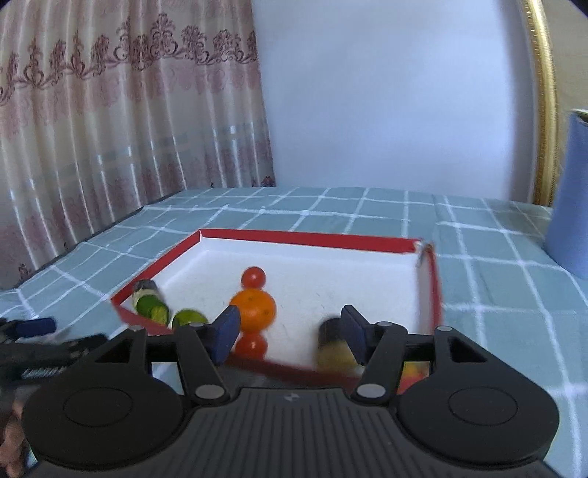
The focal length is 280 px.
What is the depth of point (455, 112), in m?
0.76
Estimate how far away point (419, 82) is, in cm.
79.4
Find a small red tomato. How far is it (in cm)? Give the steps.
Location: (254, 276)
Edge pixels: (241, 277), (265, 277)
Span in pixels = 265 - 241 = 24 px
Real span ~ 2.6 cm
Distance = focal length * real span / span in pixels = 280 * 2.6 / 24 = 30.3 cm
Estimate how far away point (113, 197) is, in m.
0.91
